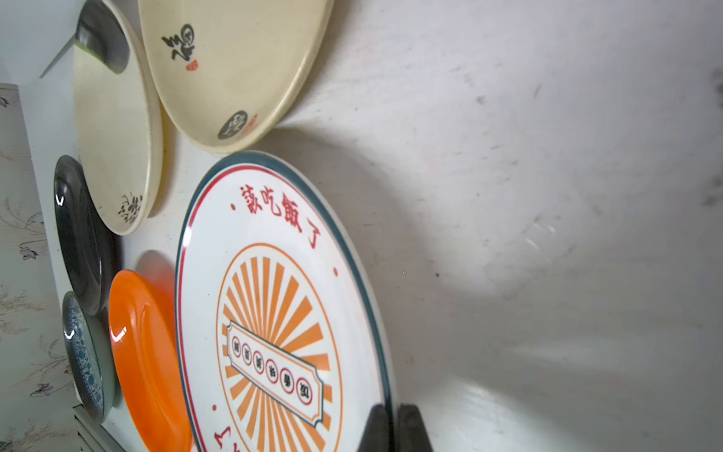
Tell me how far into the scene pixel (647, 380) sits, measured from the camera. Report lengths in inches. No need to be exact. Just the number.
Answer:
3
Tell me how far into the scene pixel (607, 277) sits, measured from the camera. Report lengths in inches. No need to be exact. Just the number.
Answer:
3
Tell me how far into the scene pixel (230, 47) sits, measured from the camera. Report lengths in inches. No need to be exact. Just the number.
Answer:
7
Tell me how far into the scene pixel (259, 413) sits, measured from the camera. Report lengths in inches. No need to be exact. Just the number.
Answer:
7
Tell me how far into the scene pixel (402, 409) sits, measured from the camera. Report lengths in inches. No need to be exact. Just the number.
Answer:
3
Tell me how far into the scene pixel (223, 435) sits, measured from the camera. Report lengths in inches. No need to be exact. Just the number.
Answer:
8
